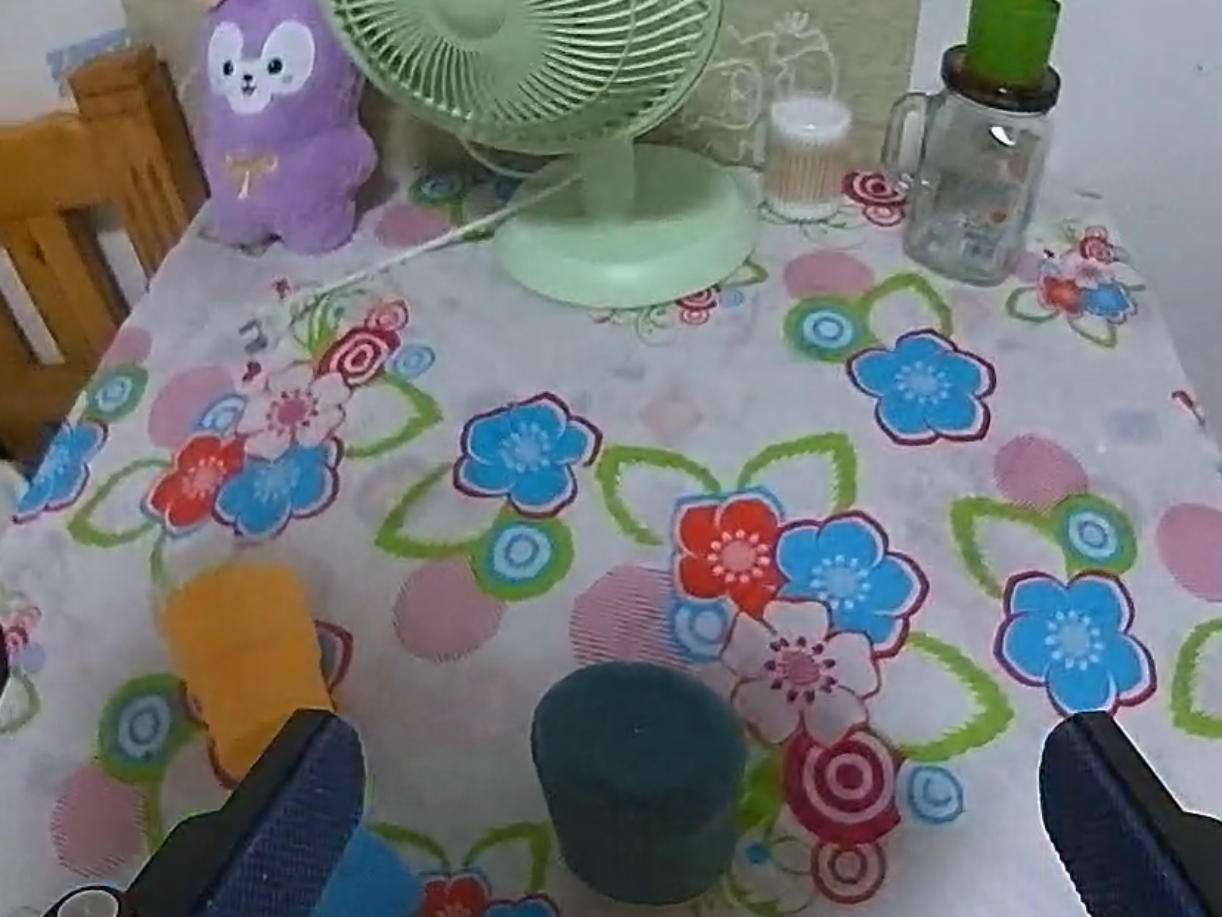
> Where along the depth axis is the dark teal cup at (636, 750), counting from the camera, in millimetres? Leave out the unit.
250
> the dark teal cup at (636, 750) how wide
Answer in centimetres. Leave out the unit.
5.8
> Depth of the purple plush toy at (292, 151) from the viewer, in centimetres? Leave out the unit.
53.4
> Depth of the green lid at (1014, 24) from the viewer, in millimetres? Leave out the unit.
437
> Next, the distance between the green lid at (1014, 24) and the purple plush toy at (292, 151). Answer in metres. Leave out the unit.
0.455
